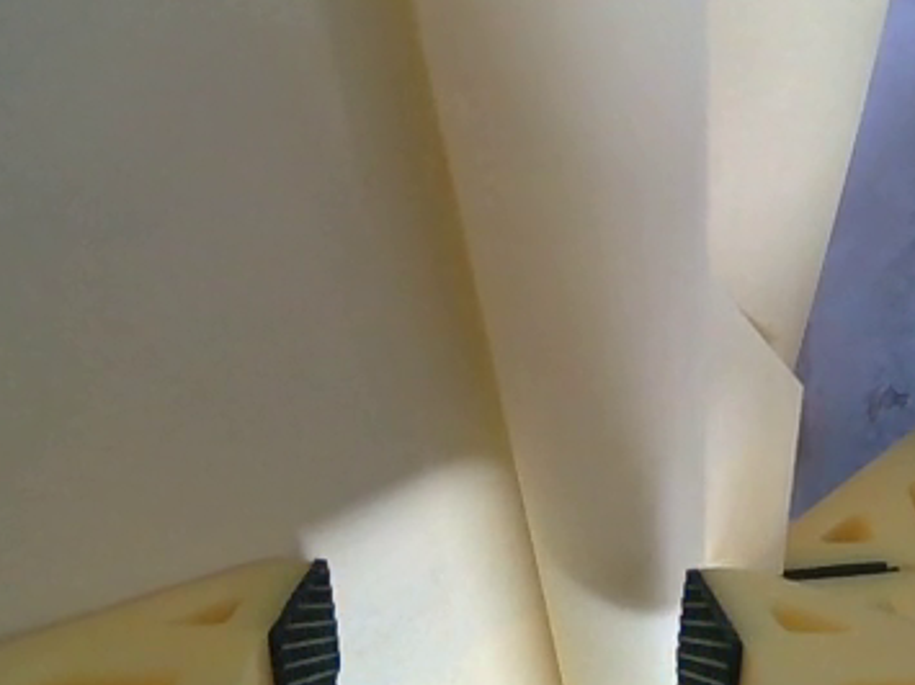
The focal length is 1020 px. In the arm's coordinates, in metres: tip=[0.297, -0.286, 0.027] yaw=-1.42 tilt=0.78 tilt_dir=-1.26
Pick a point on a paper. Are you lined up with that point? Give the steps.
Paper: at (184, 132)
Going straight down, the gripper lands at: (418, 551)
Error right in the image ≈ -0.020 m
Error up in the image ≈ 0.047 m
Image right, in the arm's axes = (cos(yaw), sin(yaw)) = (cos(-1.42), sin(-1.42)) = (0.150, -0.989)
Image up, in the arm's axes = (-sin(yaw), cos(yaw)) = (0.989, 0.150)
Move = error right × image right + error up × image up = -0.020 × (0.150, -0.989) + 0.047 × (0.989, 0.150) = (0.043, 0.027) m
Target = tip + move = (0.297, -0.286) + (0.043, 0.027) = (0.340, -0.259) m
Length of the move = √(0.043² + 0.027²) = 0.051 m
Lined up (within 0.02 m)? 0.051 ≥ 0.02, so no
